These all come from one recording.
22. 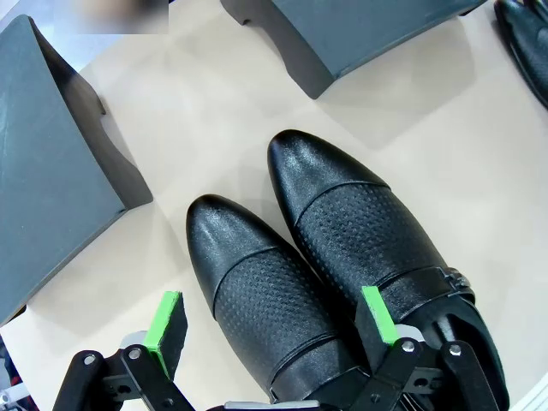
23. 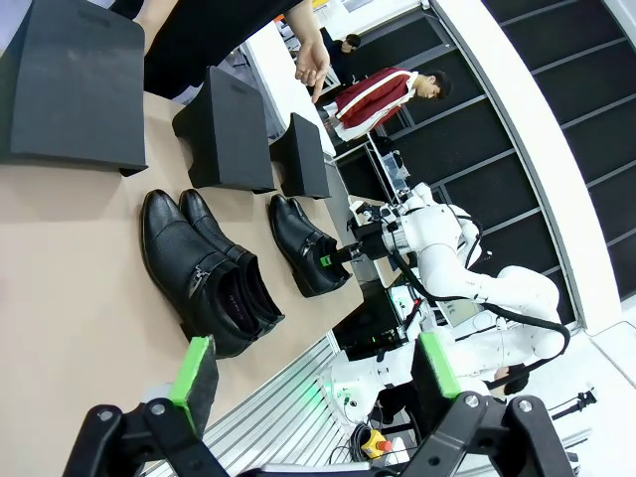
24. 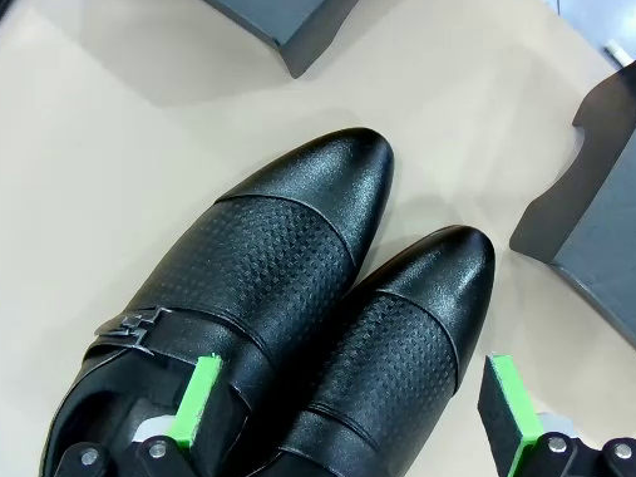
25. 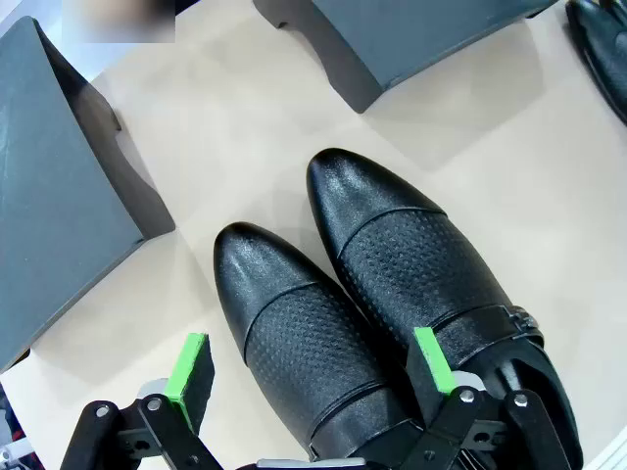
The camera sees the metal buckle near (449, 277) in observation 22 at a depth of 16 centimeters.
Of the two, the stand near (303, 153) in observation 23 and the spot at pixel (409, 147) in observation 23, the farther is the spot at pixel (409, 147) in observation 23.
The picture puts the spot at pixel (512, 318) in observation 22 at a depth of 22 centimeters.
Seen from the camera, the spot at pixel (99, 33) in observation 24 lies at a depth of 27 centimeters.
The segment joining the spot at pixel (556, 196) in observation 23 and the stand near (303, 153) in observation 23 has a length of 388 centimeters.
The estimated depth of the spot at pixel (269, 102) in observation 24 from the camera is 28 centimeters.
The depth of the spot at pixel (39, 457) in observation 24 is 23 centimeters.
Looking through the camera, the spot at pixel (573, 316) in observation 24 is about 28 centimeters away.
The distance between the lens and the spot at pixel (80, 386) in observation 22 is 7 centimeters.
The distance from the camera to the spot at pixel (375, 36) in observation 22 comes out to 20 centimeters.
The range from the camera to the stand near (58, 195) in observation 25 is 20 centimeters.
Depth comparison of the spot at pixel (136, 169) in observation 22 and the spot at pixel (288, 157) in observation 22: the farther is the spot at pixel (136, 169) in observation 22.
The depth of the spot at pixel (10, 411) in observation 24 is 23 centimeters.
